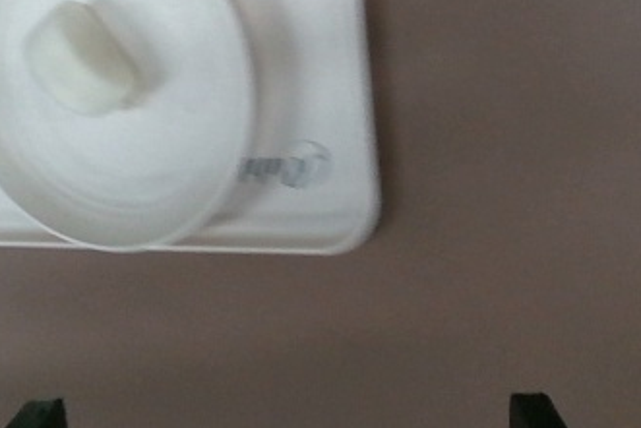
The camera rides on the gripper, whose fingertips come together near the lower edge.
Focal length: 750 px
Lining the jaws up with the tray near (316,16) requires a translation of 0.1 cm to the right and 9.5 cm up.
Depth-wise, along the approach, the tray near (316,16) lies in front of the fingers by 24.3 cm.
